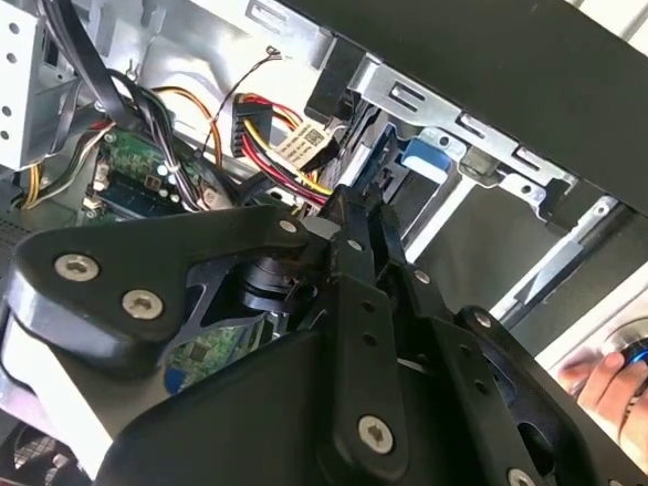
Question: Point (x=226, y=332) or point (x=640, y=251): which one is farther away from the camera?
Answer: Comparing point (x=640, y=251) and point (x=226, y=332), the more distant object is point (x=226, y=332).

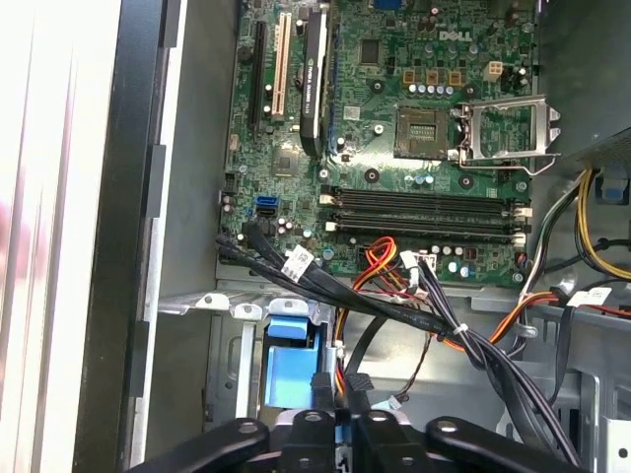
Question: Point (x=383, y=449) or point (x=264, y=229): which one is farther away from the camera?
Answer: Comparing point (x=264, y=229) and point (x=383, y=449), the more distant object is point (x=264, y=229).

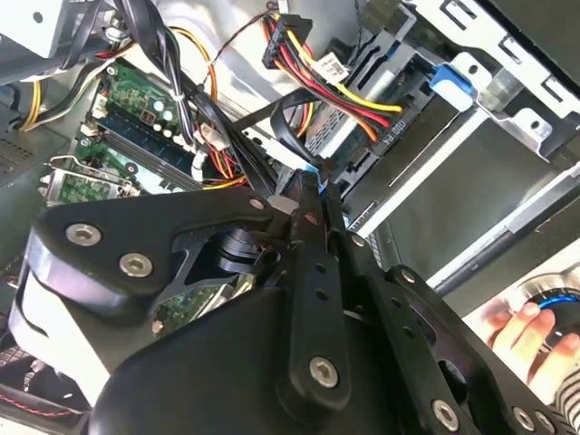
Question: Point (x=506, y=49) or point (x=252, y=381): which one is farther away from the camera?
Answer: Comparing point (x=252, y=381) and point (x=506, y=49), the more distant object is point (x=506, y=49).

